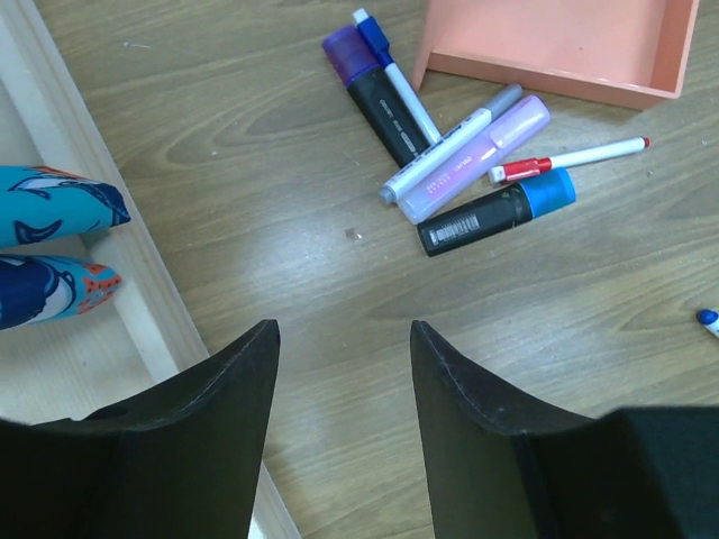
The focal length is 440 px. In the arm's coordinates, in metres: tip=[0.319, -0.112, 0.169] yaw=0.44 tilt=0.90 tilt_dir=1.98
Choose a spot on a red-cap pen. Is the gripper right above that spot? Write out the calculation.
Red-cap pen: at (515, 171)
Going straight down, the gripper lands at: (346, 308)
Error right in the picture ≈ 0.112 m
Error up in the picture ≈ 0.091 m
Picture right, in the arm's axes = (cos(yaw), sin(yaw)) = (cos(0.44), sin(0.44)) = (0.905, 0.426)
Picture up, in the arm's axes = (-sin(yaw), cos(yaw)) = (-0.426, 0.905)
Move = error right × picture right + error up × picture up = 0.112 × (0.905, 0.426) + 0.091 × (-0.426, 0.905) = (0.063, 0.130) m
Goal = tip + move = (0.319, -0.112) + (0.063, 0.130) = (0.382, 0.018) m
Length of the move = √(0.063² + 0.130²) = 0.144 m
Lined up (within 0.02 m)? 0.144 ≥ 0.02, so no
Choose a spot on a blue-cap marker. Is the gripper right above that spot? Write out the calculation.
Blue-cap marker: at (367, 27)
Going straight down, the gripper lands at: (346, 308)
Error right in the picture ≈ 0.016 m
Error up in the picture ≈ 0.185 m
Picture right, in the arm's axes = (cos(yaw), sin(yaw)) = (cos(0.44), sin(0.44)) = (0.905, 0.426)
Picture up, in the arm's axes = (-sin(yaw), cos(yaw)) = (-0.426, 0.905)
Move = error right × picture right + error up × picture up = 0.016 × (0.905, 0.426) + 0.185 × (-0.426, 0.905) = (-0.064, 0.174) m
Goal = tip + move = (0.319, -0.112) + (-0.064, 0.174) = (0.255, 0.062) m
Length of the move = √((-0.064)² + 0.174²) = 0.185 m
Lined up (within 0.02 m)? 0.185 ≥ 0.02, so no
